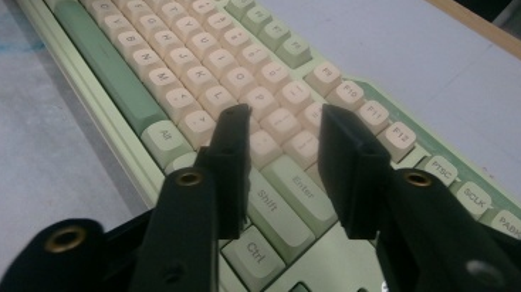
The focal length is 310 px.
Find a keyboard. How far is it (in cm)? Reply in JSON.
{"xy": [172, 48], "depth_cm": 19.3}
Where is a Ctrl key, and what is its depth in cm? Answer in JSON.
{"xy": [257, 265], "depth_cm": 12.4}
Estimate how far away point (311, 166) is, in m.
0.158
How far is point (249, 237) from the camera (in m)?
0.131
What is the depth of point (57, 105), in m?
0.185
